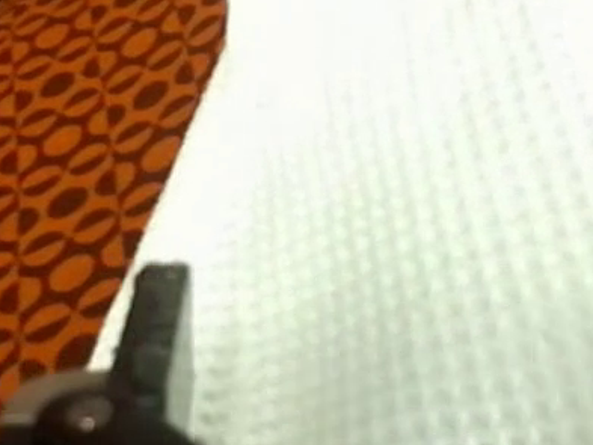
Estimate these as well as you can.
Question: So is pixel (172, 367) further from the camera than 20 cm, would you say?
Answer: nope

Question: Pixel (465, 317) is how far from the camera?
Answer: 19.2 cm

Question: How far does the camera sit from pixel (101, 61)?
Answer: 35.2 cm

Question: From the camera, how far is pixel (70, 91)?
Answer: 34.8 cm

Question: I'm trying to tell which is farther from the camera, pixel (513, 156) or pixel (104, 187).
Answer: pixel (104, 187)

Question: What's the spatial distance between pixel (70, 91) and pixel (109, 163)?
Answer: 4.8 cm

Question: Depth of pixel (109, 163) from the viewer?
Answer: 31.2 cm

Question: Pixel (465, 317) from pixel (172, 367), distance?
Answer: 7.5 cm

